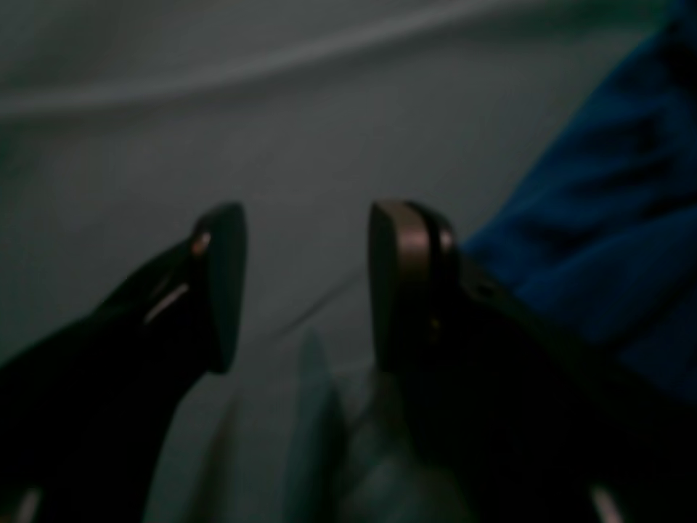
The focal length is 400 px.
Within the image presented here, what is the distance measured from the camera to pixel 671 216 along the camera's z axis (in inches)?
4.99

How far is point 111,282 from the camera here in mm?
159

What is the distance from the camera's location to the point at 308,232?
0.522ft

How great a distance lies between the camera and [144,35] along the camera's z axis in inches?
6.50

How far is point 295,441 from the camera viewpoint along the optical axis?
0.511ft

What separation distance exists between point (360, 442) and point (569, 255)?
101 millimetres

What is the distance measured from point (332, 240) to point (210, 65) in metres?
0.090

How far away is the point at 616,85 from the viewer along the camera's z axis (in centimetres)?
15.2

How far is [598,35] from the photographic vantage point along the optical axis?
160 mm

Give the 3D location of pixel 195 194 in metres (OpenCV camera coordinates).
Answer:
(-0.064, -0.028, 0.160)

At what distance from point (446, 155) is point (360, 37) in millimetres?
61

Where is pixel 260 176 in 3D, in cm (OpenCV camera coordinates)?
(-3.7, -3.5, 16.0)

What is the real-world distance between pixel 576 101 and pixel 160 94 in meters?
0.169

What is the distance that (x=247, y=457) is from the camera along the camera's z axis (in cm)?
15.7

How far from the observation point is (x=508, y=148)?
6.29 inches

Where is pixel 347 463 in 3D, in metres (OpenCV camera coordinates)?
(-0.001, 0.080, 0.155)

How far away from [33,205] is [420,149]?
6.56 inches

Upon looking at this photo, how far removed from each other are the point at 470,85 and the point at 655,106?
64mm
